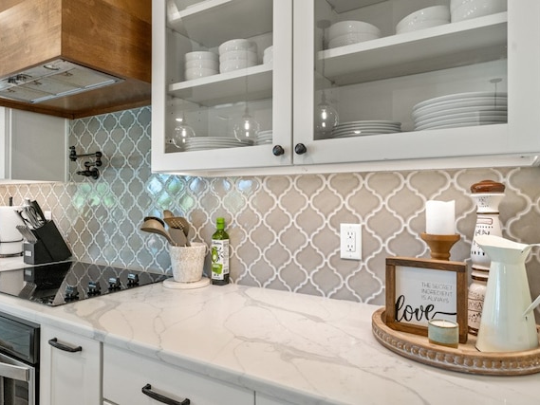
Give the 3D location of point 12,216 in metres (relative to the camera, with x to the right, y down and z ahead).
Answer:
(-1.54, 0.09, 2.23)

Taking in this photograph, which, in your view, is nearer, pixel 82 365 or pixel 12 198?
pixel 82 365

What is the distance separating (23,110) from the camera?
1950mm

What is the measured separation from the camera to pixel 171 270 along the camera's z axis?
5.75 ft

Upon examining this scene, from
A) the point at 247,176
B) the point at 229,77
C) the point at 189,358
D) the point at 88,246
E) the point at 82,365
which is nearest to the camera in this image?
the point at 189,358

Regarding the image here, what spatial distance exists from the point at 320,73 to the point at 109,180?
4.53 ft

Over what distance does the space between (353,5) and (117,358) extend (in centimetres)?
116

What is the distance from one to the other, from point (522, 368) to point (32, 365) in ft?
4.30

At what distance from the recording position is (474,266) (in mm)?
981

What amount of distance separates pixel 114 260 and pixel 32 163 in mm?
710

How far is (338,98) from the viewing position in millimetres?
1060

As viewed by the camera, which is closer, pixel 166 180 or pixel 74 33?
pixel 74 33

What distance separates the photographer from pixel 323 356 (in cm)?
86

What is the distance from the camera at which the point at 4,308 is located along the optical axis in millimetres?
1243

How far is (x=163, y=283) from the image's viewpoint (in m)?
1.55

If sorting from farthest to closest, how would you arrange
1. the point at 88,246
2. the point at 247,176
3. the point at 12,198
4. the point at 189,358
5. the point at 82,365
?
1. the point at 12,198
2. the point at 88,246
3. the point at 247,176
4. the point at 82,365
5. the point at 189,358

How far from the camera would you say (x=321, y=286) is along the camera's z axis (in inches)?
54.1

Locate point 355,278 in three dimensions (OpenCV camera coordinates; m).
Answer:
(0.30, 0.26, 1.31)

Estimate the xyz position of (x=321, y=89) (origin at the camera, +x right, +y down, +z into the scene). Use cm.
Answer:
(14, -32, 106)

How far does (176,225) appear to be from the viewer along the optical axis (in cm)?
156

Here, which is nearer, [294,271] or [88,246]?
[294,271]

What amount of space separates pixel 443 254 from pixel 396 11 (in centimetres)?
65

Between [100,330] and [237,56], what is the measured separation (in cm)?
93
